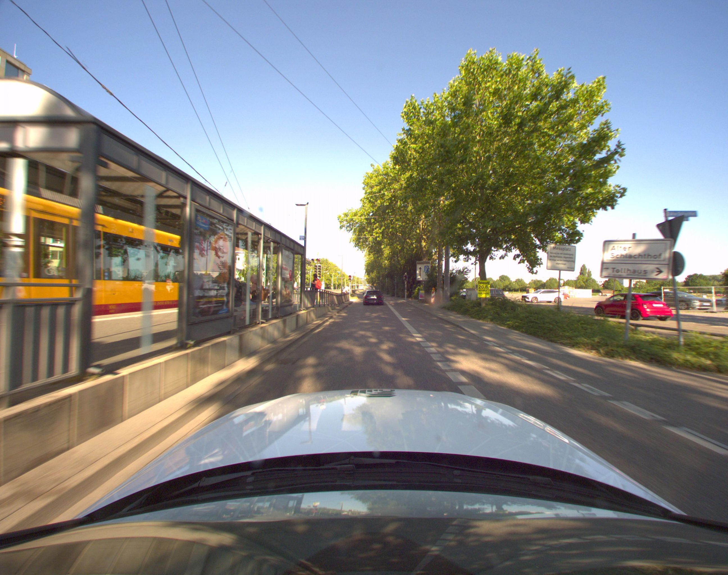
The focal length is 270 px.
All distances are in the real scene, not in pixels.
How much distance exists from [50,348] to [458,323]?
11.3m

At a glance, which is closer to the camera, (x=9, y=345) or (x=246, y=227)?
(x=9, y=345)

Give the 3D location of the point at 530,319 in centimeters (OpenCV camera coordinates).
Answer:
(588, 120, 988)

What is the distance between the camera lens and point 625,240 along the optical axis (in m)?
7.18

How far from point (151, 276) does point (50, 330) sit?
1266 mm

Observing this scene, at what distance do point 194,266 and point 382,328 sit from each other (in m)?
7.64

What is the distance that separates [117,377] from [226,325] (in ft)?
7.80

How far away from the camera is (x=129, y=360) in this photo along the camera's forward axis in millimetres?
3493

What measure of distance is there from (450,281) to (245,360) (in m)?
21.8

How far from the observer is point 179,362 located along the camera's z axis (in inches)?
149

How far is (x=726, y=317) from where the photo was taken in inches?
669

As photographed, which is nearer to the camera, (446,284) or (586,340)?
(586,340)

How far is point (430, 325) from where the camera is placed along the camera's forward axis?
11.7 metres

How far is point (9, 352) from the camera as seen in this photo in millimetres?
2114

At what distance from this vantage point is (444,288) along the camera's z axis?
22.4 metres

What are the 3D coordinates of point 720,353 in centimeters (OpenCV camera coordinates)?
(753, 142, 584)

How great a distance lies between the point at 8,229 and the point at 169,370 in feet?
6.91

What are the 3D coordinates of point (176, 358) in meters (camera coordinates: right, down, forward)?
(-2.68, 1.00, 3.78)

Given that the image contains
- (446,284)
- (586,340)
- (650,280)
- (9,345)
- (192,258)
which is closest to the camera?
(9,345)

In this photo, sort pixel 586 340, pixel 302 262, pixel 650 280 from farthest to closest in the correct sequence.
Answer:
1. pixel 302 262
2. pixel 586 340
3. pixel 650 280

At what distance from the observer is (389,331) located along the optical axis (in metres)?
10.1

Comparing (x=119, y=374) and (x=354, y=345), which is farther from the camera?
(x=354, y=345)

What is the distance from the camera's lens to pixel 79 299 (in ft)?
8.69
